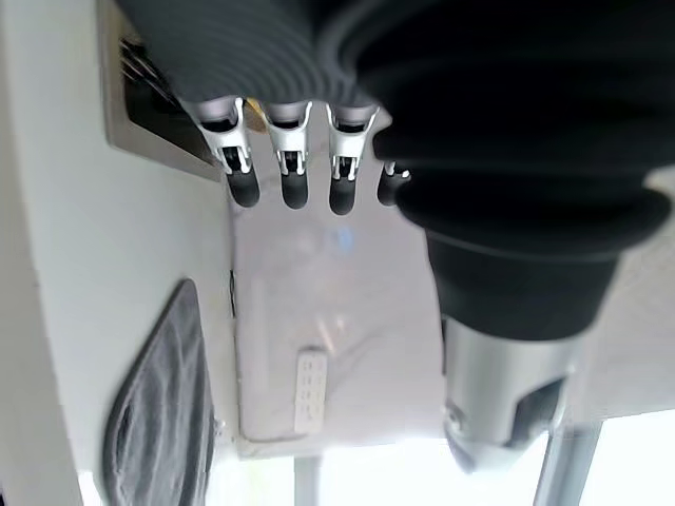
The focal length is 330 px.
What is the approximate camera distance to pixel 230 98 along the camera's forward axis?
0.10 metres

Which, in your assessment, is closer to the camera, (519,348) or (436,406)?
(519,348)

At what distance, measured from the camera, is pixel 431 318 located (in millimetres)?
832

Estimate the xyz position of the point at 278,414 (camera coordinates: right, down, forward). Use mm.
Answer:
(-158, 359, 831)

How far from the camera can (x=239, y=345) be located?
767mm

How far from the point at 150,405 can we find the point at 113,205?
14.3 cm

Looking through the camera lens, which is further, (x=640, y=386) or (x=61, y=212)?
(x=640, y=386)

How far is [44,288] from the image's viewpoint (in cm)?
15.1

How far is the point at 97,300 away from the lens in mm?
181

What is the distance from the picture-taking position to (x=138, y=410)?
0.22m

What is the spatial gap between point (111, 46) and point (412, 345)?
79.3cm

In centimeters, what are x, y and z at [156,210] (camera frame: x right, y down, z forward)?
(-14.4, -4.9, 25.7)

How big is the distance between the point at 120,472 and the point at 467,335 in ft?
0.78

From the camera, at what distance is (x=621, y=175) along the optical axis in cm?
4.7

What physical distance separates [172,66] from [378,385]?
861 millimetres

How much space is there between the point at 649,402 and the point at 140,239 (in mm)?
1442

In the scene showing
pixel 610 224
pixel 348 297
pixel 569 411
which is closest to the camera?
pixel 610 224

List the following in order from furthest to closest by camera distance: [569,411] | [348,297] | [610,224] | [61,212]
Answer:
[569,411] → [348,297] → [61,212] → [610,224]

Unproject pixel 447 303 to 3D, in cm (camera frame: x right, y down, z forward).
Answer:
(2.1, 0.6, 6.5)

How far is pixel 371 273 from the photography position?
2.546ft

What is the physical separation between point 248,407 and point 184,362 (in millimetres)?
555

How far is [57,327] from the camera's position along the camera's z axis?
0.16m
